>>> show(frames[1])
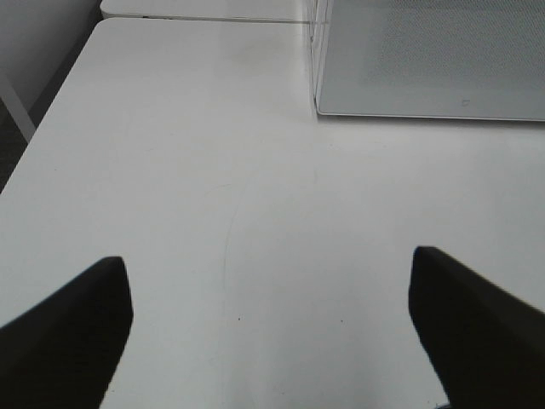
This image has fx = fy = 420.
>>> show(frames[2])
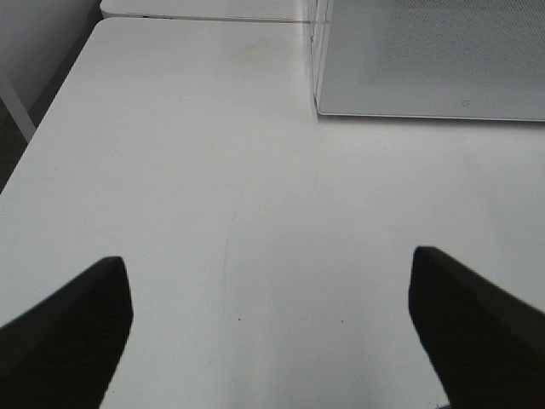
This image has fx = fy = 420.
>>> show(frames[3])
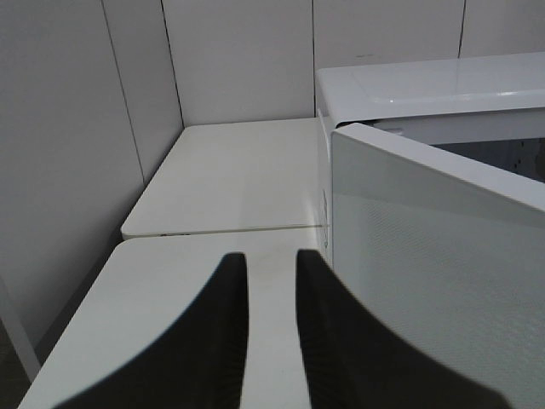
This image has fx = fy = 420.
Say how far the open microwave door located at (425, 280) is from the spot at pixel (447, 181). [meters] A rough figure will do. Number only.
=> 0.10
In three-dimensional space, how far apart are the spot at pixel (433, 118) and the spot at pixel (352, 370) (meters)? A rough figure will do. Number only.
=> 0.38
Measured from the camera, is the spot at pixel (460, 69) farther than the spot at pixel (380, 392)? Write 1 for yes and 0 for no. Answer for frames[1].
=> 1
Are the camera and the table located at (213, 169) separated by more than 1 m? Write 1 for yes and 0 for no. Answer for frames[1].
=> 0
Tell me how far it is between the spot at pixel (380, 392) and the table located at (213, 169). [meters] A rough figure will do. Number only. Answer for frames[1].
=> 0.28
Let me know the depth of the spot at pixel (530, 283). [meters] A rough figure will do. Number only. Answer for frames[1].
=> 0.40
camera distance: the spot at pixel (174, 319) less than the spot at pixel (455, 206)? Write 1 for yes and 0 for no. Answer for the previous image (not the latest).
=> 1
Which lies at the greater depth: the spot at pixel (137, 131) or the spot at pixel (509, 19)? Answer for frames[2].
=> spot at pixel (137, 131)
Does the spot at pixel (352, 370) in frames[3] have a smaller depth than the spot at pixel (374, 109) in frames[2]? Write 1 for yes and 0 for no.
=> 1
